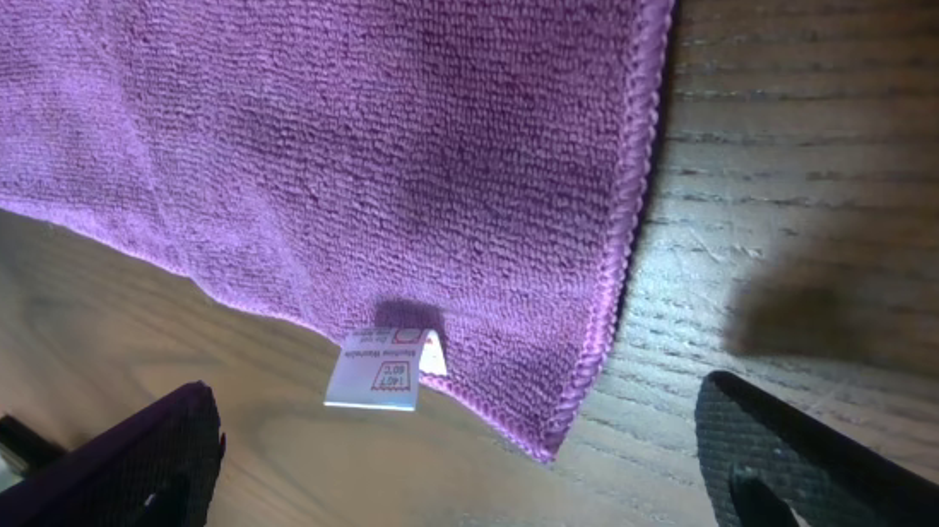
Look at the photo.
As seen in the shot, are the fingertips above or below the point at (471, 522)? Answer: In the shot, the fingertips are above the point at (471, 522).
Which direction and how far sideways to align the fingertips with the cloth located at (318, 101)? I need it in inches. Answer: Estimate: 1.1 in to the left.
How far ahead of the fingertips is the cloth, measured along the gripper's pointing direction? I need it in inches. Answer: Estimated 2.1 in.
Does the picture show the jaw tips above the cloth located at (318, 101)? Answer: No.
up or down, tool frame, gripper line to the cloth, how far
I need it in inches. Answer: 1.7 in up.
